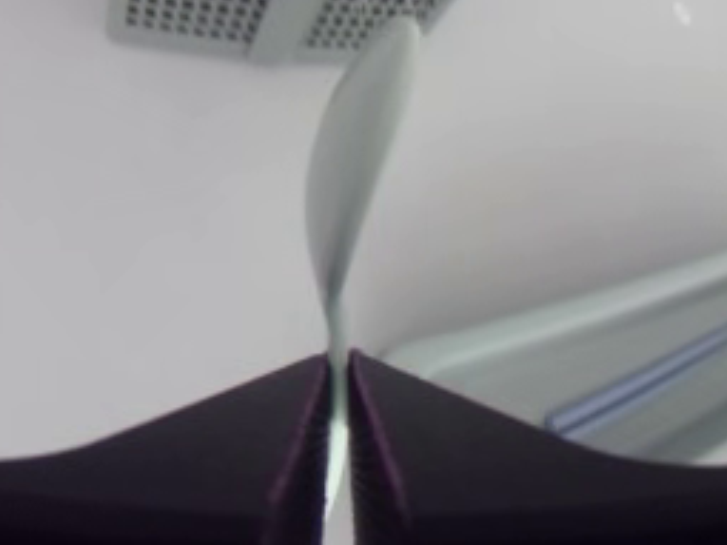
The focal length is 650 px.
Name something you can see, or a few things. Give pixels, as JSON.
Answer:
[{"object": "spoon", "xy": [352, 161]}]

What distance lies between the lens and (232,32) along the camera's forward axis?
0.824ft

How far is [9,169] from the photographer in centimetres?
22.1

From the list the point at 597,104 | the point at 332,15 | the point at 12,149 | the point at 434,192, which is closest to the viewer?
the point at 12,149

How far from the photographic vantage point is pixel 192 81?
260 millimetres

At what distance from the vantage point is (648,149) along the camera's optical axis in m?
0.360

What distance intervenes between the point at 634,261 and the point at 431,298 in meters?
0.128

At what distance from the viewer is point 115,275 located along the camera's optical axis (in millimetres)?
227

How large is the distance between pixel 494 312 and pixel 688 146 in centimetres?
20.3

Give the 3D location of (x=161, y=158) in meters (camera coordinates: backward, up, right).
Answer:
(-0.246, 0.044, -0.080)

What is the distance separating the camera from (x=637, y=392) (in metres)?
0.295

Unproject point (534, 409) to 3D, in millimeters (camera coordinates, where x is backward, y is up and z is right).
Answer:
(-275, -61, 75)

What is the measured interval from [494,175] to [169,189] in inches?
6.02

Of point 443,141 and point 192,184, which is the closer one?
point 192,184

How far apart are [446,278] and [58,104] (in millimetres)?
178

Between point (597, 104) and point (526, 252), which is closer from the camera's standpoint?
point (526, 252)

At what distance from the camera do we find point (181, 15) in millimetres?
234

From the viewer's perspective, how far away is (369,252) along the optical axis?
0.269m
